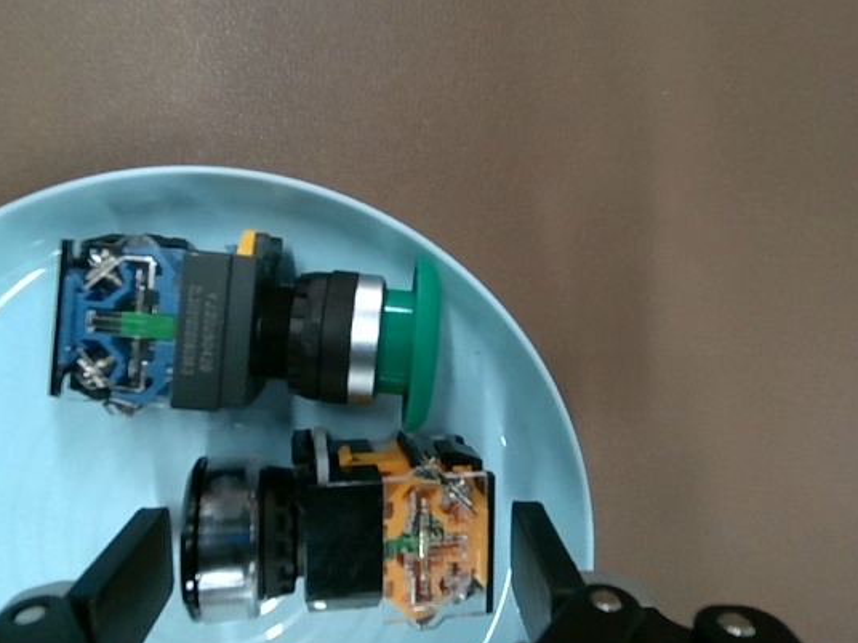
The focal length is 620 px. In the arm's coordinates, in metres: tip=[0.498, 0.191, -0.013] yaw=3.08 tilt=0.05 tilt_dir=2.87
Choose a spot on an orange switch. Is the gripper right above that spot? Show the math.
Orange switch: at (346, 538)
Spot straight below the gripper: (343, 521)
Error right in the image ≈ 0.001 m
Error up in the image ≈ 0.012 m, ignoring height (the point only appears below the landing spot because of the viewpoint)
Image right, in the arm's axes = (cos(yaw), sin(yaw)) = (cos(3.08), sin(3.08)) = (-0.998, 0.062)
Image up, in the arm's axes = (-sin(yaw), cos(yaw)) = (-0.062, -0.998)
Move = error right × image right + error up × image up = 0.001 × (-0.998, 0.062) + 0.012 × (-0.062, -0.998) = (-0.002, -0.012) m
Target = tip + move = (0.498, 0.191) + (-0.002, -0.012) = (0.496, 0.179) m
Length of the move = √((-0.002)² + (-0.012)²) = 0.012 m
Lined up (within 0.02 m)? 0.012 < 0.02, so yes
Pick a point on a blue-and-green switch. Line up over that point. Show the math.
Blue-and-green switch: at (242, 333)
Spot straight below the gripper: (343, 521)
Error right in the image ≈ -0.018 m
Error up in the image ≈ 0.056 m
Image right, in the arm's axes = (cos(yaw), sin(yaw)) = (cos(3.08), sin(3.08)) = (-0.998, 0.062)
Image up, in the arm's axes = (-sin(yaw), cos(yaw)) = (-0.062, -0.998)
Move = error right × image right + error up × image up = -0.018 × (-0.998, 0.062) + 0.056 × (-0.062, -0.998) = (0.014, -0.057) m
Target = tip + move = (0.498, 0.191) + (0.014, -0.057) = (0.512, 0.134) m
Length of the move = √(0.014² + (-0.057)²) = 0.059 m
Lined up before moving (within 0.02 m)? 0.059 ≥ 0.02, so no
